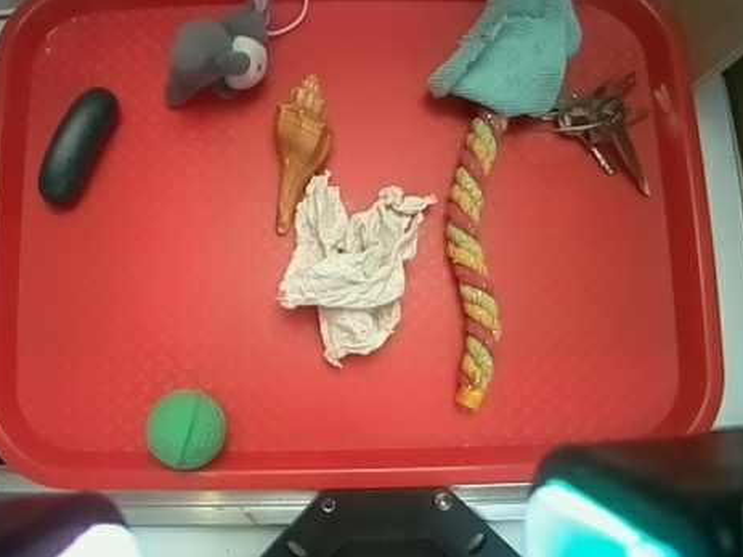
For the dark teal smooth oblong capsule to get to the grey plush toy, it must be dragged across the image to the right.
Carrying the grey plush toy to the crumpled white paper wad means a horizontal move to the right in the frame.
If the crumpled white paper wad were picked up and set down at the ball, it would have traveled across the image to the left.
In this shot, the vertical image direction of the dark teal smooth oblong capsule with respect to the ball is up.
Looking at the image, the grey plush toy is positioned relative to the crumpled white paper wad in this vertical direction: up.
